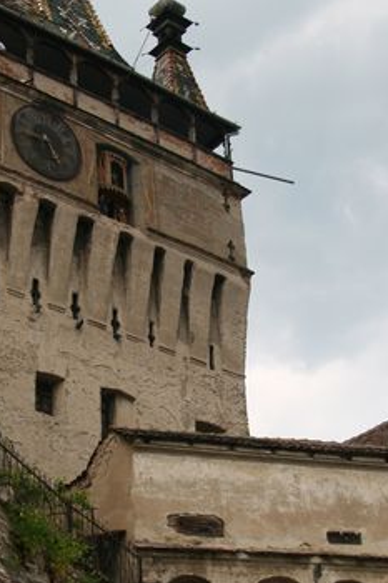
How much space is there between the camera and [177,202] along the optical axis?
34.7m

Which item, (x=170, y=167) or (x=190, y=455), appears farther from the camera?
(x=170, y=167)

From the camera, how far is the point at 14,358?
28.4 metres

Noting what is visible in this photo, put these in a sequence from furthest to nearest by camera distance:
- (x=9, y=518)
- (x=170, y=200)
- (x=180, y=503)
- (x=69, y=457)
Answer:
(x=170, y=200), (x=69, y=457), (x=180, y=503), (x=9, y=518)

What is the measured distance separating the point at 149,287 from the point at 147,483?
12.8m

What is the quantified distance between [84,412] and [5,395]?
8.06 ft

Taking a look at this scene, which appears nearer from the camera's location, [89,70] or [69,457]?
[69,457]

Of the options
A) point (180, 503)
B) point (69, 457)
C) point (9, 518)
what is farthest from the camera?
point (69, 457)

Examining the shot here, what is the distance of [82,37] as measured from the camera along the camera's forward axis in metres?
36.5

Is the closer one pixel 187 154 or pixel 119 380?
pixel 119 380

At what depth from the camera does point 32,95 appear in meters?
32.1

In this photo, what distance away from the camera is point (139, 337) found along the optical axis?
31.8 m

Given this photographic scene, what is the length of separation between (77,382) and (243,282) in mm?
7493

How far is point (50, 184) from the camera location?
31.1 meters

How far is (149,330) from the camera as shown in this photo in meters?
32.1

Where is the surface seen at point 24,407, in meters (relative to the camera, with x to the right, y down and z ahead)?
(-4.28, 2.91, 28.08)

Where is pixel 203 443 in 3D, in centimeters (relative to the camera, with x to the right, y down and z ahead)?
(19, 284, 2085)

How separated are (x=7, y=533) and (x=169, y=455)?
715cm

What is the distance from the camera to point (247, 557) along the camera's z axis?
795 inches

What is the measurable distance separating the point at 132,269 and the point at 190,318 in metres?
2.43

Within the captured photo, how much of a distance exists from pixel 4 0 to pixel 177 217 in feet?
30.9

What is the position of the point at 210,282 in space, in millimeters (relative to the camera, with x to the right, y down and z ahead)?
(491, -258, 33946)

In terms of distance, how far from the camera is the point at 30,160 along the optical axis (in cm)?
3105
